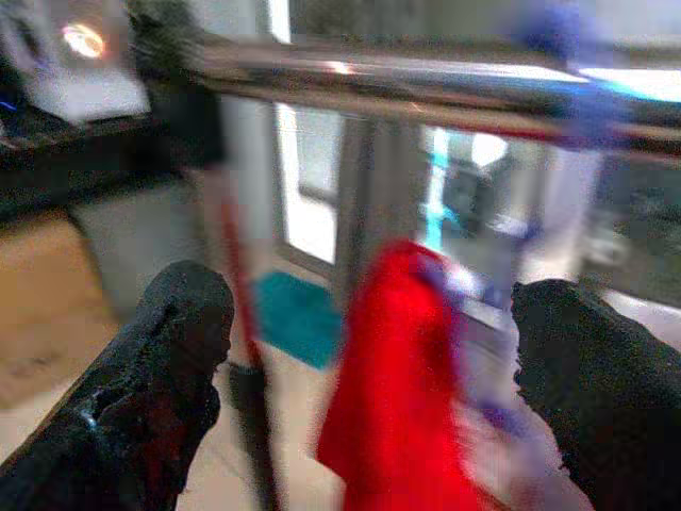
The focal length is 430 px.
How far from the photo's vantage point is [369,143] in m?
1.000

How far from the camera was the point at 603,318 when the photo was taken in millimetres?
82

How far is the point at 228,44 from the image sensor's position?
0.167 metres

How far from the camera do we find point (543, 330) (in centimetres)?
9.1

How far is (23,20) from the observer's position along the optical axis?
1.045 meters

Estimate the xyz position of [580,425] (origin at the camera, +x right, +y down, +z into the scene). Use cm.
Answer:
(4.3, 3.2, 7.6)

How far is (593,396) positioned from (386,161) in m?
0.940

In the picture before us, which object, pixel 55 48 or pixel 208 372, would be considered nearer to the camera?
pixel 208 372

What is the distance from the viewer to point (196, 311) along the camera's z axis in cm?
7.9

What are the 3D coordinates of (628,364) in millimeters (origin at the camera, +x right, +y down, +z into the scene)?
(48, 20, 71)

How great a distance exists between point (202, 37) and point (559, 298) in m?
0.169

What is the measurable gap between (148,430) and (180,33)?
0.574 feet

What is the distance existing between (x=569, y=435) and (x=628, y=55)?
80 millimetres

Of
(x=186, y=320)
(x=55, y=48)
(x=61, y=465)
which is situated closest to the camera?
(x=61, y=465)

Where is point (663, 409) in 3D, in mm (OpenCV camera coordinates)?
(49, 24, 64)

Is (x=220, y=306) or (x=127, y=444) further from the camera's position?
(x=220, y=306)

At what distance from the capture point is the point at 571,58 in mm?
97

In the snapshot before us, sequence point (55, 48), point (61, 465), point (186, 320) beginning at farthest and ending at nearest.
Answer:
point (55, 48)
point (186, 320)
point (61, 465)

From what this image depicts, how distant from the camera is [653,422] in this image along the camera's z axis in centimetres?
6.4

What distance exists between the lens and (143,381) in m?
0.064

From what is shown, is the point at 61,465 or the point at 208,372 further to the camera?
the point at 208,372

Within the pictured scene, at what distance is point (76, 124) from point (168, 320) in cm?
114.3
